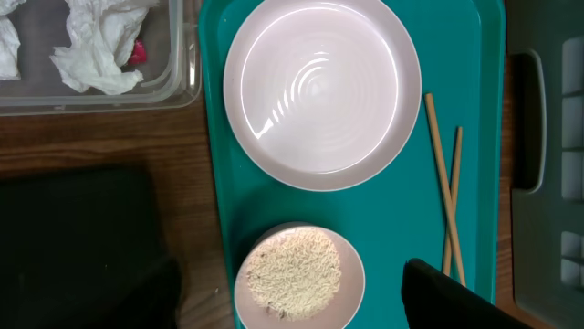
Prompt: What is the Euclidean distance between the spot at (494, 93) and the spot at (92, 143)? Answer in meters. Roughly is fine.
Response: The spot at (92, 143) lies at a distance from the spot at (494, 93) of about 0.40 m.

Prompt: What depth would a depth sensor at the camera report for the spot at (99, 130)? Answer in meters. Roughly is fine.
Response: The depth at the spot at (99, 130) is 0.26 m.

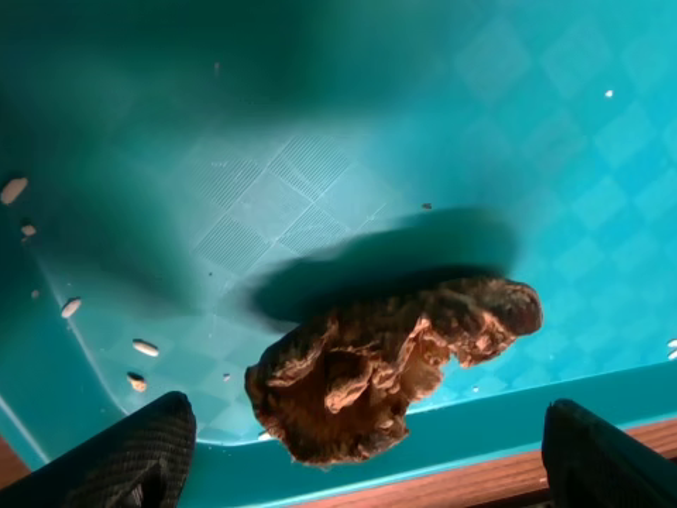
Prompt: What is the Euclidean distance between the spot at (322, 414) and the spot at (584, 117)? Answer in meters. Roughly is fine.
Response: The spot at (584, 117) lies at a distance from the spot at (322, 414) of about 0.09 m.

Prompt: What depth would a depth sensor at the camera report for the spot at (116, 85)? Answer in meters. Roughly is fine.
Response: The depth at the spot at (116, 85) is 0.08 m.

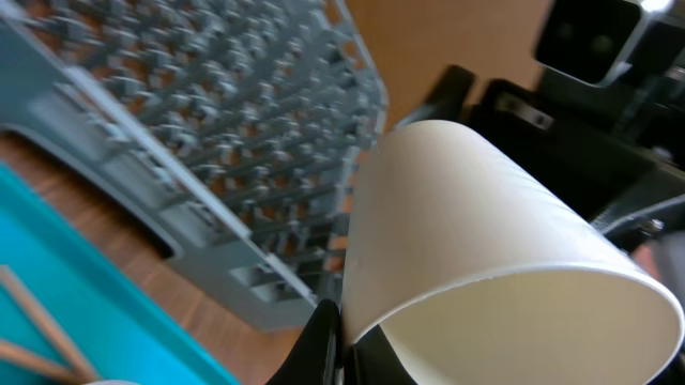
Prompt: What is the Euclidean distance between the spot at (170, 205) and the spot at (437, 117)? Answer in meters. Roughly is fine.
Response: The spot at (437, 117) lies at a distance from the spot at (170, 205) of about 0.21 m.

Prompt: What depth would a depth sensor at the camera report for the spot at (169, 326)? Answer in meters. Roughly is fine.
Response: The depth at the spot at (169, 326) is 0.30 m.

